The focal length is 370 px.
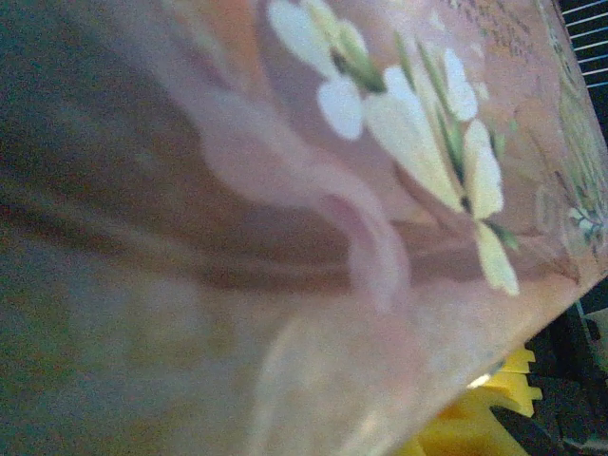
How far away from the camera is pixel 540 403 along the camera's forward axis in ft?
0.373

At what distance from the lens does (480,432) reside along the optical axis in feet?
0.179

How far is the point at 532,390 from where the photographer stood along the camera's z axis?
0.115m

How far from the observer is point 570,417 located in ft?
0.373
